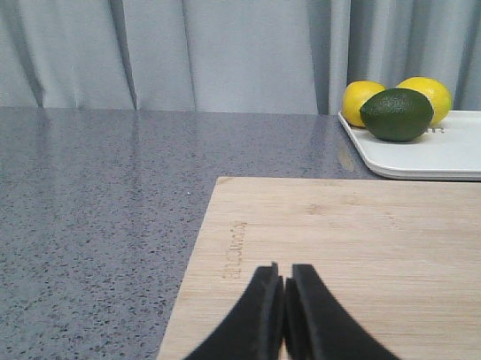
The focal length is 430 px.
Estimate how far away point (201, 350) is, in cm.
7.6
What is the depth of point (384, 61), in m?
0.680
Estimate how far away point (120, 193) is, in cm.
38.6
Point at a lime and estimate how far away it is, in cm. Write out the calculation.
Pixel: (396, 114)
Edges: (368, 129), (427, 100)
Span in pixels = sqrt((427 - 368)**2 + (129 - 100)**2) = 66 px
True span ~ 7.7 cm
Distance = focal length * true span / span in pixels = 430 * 7.7 / 66 = 50.2 cm
